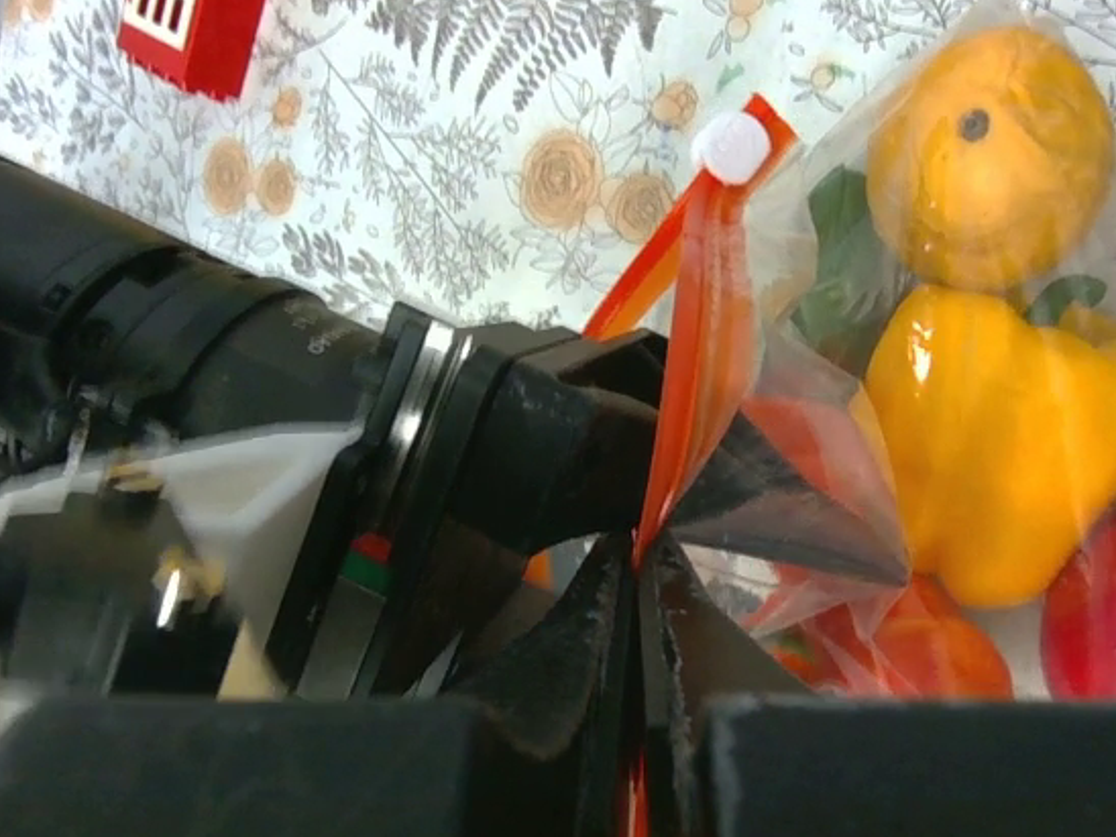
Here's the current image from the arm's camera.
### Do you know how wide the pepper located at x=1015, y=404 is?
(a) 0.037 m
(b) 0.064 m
b

